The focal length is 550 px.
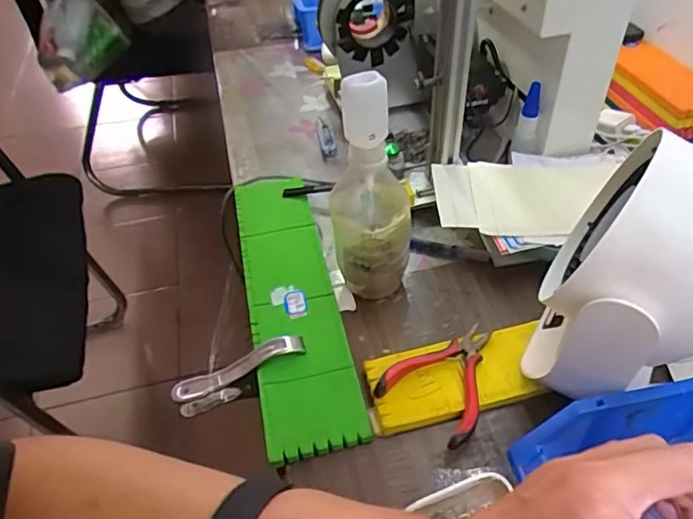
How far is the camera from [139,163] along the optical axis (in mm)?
2498

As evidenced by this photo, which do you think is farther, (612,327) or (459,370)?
(459,370)

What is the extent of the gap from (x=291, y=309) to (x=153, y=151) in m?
2.322

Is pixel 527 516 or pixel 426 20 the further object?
pixel 426 20

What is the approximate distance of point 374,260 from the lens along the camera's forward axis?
503 millimetres

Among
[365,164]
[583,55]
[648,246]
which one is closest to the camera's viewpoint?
[648,246]

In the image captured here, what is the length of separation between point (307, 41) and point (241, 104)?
22.1cm

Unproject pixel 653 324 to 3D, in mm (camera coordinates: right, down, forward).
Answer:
(190, 40, 326)

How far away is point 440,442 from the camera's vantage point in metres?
0.431

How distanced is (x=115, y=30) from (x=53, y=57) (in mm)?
233

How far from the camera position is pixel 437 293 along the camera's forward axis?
55.0cm

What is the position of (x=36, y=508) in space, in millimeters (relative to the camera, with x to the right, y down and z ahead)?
(-155, 125, 289)

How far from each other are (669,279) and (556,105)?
0.977ft

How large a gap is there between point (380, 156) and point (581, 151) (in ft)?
1.026

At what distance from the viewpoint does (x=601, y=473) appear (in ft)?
0.703

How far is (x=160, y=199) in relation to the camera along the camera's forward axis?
2.043 meters

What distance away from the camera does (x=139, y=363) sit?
1690 mm

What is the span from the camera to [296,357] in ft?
1.604

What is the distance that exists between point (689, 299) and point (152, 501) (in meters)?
0.317

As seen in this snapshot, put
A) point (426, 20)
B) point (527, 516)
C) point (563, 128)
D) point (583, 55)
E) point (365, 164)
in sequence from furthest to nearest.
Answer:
1. point (426, 20)
2. point (563, 128)
3. point (583, 55)
4. point (365, 164)
5. point (527, 516)

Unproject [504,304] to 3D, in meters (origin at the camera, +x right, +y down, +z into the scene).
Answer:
(0.155, 0.044, 0.529)

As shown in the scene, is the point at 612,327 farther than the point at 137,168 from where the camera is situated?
No

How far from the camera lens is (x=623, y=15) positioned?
0.502 meters
